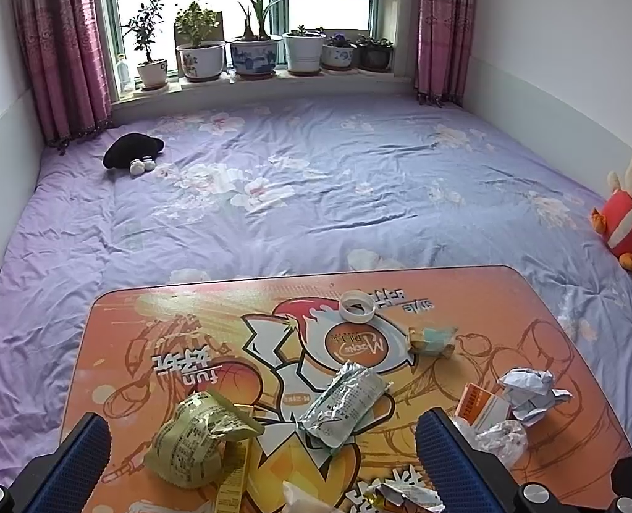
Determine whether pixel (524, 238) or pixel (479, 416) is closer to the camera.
Pixel (479, 416)

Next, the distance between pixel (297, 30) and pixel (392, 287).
162.4 cm

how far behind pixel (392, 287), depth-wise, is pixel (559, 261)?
52.5 cm

